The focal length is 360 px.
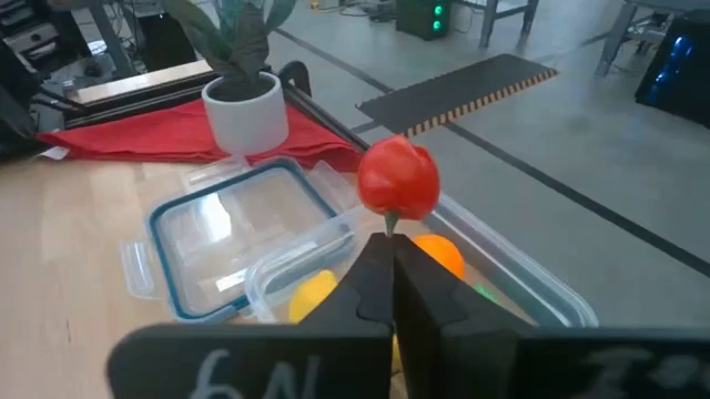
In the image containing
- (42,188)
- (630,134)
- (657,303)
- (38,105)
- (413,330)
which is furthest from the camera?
(630,134)

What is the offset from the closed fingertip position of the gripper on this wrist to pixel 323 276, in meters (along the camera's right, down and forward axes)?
(-0.033, 0.041, 0.163)

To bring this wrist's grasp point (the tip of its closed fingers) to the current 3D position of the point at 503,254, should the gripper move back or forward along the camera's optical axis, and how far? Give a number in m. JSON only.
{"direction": "forward", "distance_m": 0.146}

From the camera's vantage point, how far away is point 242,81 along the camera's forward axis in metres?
0.441

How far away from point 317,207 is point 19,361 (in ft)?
0.887

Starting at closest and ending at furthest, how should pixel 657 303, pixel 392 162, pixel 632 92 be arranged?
pixel 392 162, pixel 657 303, pixel 632 92

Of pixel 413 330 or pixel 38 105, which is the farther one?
pixel 38 105

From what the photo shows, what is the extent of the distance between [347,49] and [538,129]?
6.016ft

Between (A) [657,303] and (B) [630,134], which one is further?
(B) [630,134]

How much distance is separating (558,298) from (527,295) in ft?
0.077

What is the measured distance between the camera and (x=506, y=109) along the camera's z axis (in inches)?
88.26

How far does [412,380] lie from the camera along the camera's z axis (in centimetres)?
7.9

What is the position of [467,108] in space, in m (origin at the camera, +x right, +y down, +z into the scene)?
(0.716, -0.566, 2.258)

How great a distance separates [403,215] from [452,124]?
2.154 m

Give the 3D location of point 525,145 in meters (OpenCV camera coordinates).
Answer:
(0.924, -0.281, 1.929)

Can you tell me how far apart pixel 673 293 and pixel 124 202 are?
5.327 ft

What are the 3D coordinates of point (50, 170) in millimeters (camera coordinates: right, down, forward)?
(-395, -36, 464)

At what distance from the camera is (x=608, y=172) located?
1.737 metres

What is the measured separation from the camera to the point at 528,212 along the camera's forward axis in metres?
1.551

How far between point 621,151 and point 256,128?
2.077 metres

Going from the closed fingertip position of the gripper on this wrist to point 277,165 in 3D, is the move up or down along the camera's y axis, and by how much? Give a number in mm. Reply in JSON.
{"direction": "up", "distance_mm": 58}

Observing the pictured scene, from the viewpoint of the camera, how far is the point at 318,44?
3301 millimetres

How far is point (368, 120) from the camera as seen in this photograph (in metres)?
2.202

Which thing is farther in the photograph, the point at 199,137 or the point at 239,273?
the point at 199,137

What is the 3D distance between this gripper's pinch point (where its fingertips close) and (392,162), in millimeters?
29

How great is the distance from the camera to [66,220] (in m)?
0.392

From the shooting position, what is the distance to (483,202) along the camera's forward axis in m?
1.612
